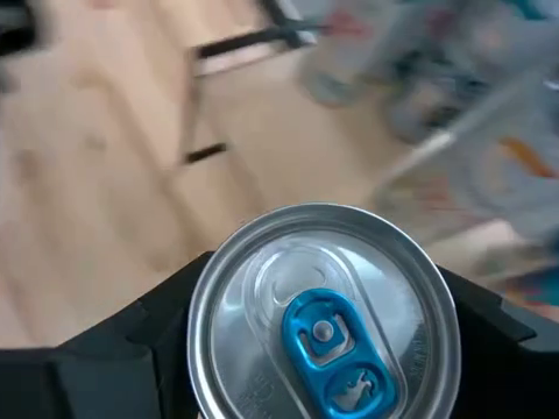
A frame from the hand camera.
- Roughly how far is the can seen at (324, 313) from the spot at pixel (445, 302) in the actual scene?
(A) 6 mm
(B) 50 mm
(C) 24 mm
(D) 12 mm
- C
- Estimate, in the real 3D scene, the distance from the spot at pixel (199, 214) to the spot at pixel (140, 310).
(A) 2454 mm
(B) 345 mm
(C) 663 mm
(D) 1275 mm
- B
- What distance is the spot at pixel (199, 214) from the camera at?
(A) 410 mm
(B) 202 mm
(C) 49 mm
(D) 100 mm
- A
- Tell me how far into the scene the can seen at (324, 313) sits, measured from the camera.
(A) 128 mm
(B) 75 mm
(C) 219 mm
(D) 377 mm
- B
- Guess how far the spot at pixel (464, 354) is from the lens.
(A) 72 mm
(B) 43 mm
(C) 120 mm
- A
- What's the z-distance of the spot at pixel (257, 354) from the camera?
(A) 72 mm
(B) 131 mm
(C) 236 mm
- A
- Depth estimate for the spot at pixel (281, 306), please.
(A) 76 mm
(B) 141 mm
(C) 41 mm
- A
- What's the distance from my viewpoint to the spot at pixel (433, 311)?
(A) 19 mm
(B) 38 mm
(C) 151 mm
(D) 75 mm
- D
